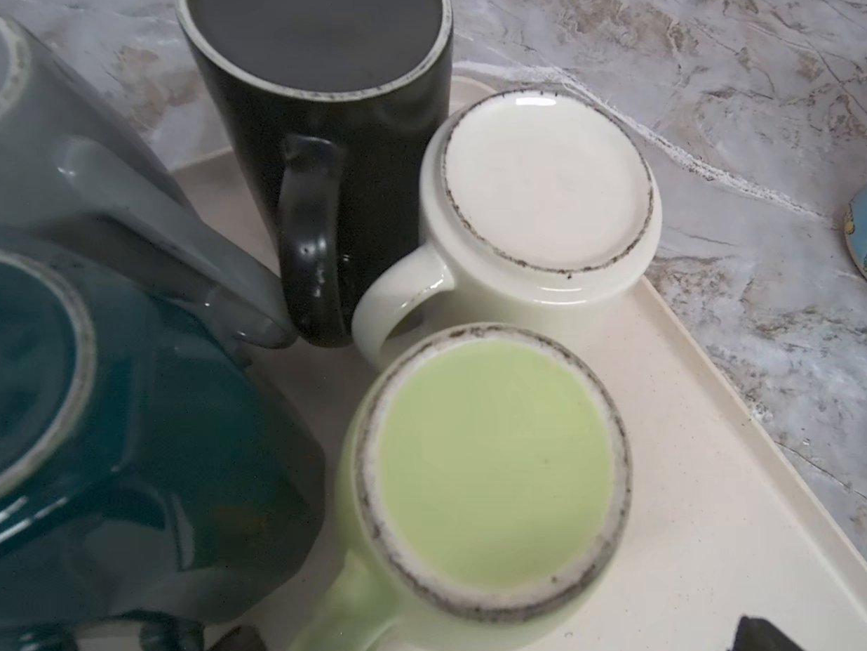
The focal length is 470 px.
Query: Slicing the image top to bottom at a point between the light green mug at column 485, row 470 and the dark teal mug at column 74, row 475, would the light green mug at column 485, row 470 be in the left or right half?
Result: right
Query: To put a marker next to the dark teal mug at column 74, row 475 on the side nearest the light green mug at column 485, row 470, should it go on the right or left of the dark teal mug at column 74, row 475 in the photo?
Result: right
